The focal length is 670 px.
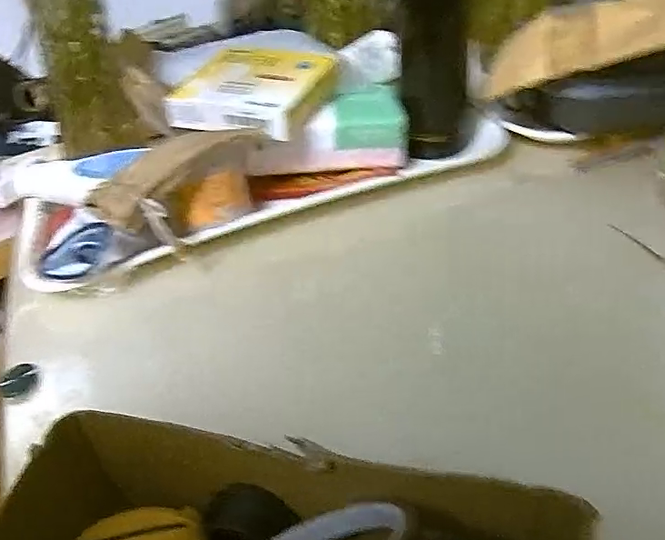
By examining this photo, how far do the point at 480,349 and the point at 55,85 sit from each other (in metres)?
0.475

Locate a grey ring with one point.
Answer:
(327, 536)

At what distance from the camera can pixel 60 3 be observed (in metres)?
0.562

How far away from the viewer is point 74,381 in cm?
43.7

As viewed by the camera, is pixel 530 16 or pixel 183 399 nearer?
pixel 183 399

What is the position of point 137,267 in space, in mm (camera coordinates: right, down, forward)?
(-156, -7, 532)

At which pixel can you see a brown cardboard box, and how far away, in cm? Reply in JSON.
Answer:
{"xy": [509, 505], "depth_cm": 23.0}

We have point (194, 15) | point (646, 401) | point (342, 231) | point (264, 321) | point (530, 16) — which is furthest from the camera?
point (194, 15)

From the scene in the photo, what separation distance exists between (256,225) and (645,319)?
0.308 meters

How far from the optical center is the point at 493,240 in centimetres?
49.5

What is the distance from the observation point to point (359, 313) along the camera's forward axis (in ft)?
1.461

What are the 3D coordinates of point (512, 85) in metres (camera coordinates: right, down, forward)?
(0.148, -0.165, 0.567)

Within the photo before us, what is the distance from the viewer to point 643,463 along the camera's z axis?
0.315 meters

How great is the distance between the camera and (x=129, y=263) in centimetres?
49.9

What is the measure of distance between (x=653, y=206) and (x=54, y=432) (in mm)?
463

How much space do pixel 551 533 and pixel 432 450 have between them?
0.402 ft

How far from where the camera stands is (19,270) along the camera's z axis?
0.569m

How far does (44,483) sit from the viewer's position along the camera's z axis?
27.8cm

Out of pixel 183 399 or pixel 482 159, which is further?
pixel 482 159
